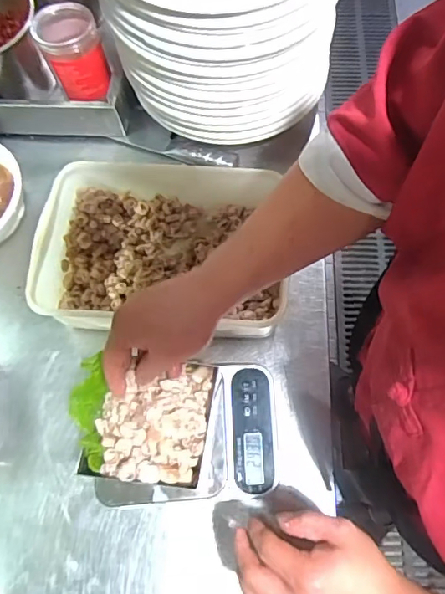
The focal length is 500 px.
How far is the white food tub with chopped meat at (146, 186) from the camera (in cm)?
63.1
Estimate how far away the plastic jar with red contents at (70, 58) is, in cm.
73.3
